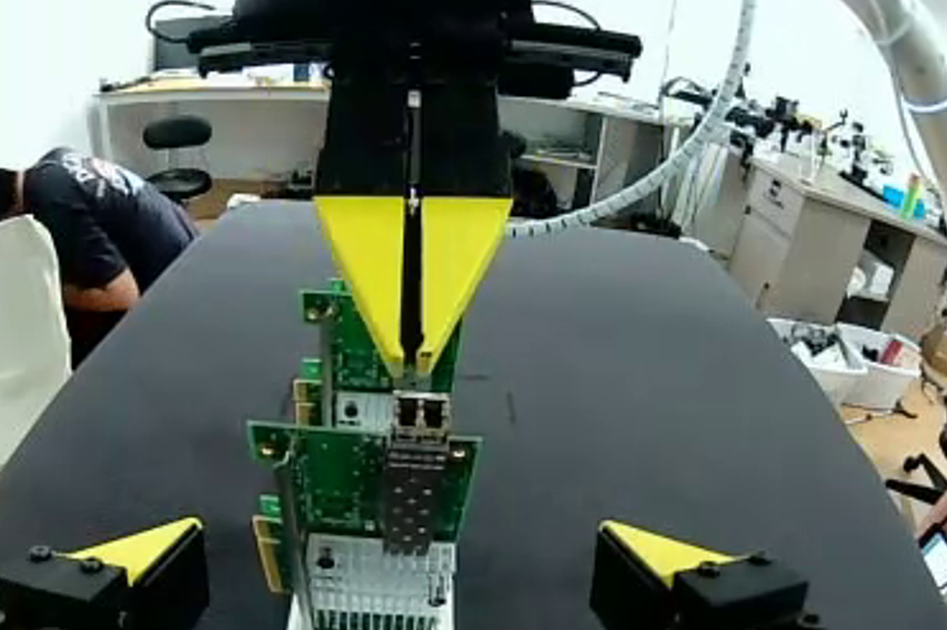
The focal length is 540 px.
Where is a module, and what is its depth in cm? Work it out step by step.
Pixel: (358, 526)
Edges: (250, 444), (468, 486)
Size in pixels = sqrt((468 - 250)^2 + (486 - 444)^2) = 222 px
True size: about 6.5 cm
Distance from the camera = focal length * true size / size in pixels = 540 * 6.5 / 222 = 15.8 cm
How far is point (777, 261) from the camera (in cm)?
160.5
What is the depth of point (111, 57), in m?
2.313
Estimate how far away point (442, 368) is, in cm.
22.1
